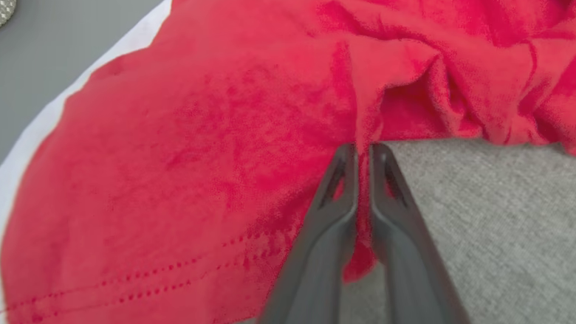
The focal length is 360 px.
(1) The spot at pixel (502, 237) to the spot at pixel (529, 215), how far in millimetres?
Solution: about 8 millimeters
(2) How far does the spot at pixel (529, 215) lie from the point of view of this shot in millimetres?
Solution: about 77 millimeters
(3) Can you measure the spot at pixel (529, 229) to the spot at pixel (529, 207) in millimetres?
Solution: about 5 millimeters
